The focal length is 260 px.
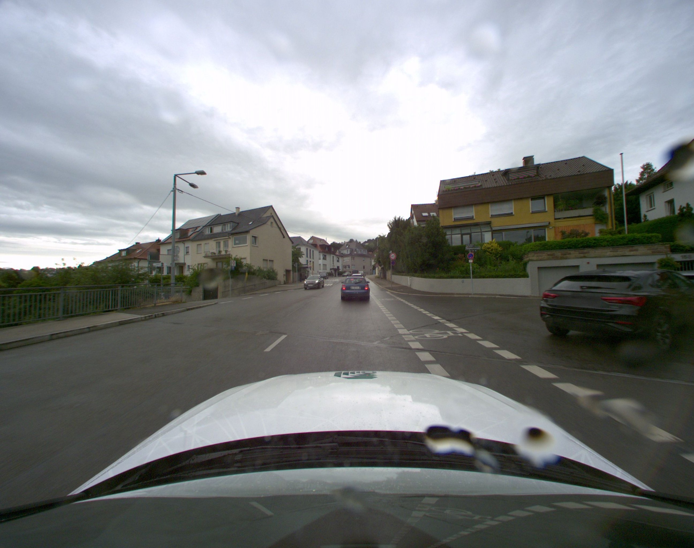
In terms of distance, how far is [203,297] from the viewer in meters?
30.5

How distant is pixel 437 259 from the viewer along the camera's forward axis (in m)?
21.6

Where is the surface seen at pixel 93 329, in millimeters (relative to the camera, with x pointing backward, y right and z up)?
(-8299, -8261, -1799)

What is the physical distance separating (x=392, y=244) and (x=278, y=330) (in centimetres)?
2832

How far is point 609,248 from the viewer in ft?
54.4

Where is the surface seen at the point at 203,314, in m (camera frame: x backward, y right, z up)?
(-11.51, -6.59, -1.83)

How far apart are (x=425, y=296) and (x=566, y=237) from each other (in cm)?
1190

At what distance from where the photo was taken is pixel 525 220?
23434 millimetres

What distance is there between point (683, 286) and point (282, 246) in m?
37.7

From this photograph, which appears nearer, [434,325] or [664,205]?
[434,325]

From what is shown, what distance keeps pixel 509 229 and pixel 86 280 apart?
3097 centimetres

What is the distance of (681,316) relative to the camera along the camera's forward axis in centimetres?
519

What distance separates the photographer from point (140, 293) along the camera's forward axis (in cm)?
1554

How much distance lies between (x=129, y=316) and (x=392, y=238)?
2659 centimetres

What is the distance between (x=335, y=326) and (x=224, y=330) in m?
3.26

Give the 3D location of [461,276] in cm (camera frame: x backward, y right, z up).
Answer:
(-2033, 855, -27)

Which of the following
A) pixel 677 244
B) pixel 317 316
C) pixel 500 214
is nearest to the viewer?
pixel 317 316

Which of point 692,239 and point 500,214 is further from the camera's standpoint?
point 500,214

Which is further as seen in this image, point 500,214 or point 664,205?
point 664,205

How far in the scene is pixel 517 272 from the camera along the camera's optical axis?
63.0ft

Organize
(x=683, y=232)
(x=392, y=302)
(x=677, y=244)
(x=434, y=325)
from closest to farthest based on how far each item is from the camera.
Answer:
1. (x=434, y=325)
2. (x=392, y=302)
3. (x=677, y=244)
4. (x=683, y=232)

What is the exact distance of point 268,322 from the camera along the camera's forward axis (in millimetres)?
8565

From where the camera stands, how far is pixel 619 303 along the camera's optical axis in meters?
4.77
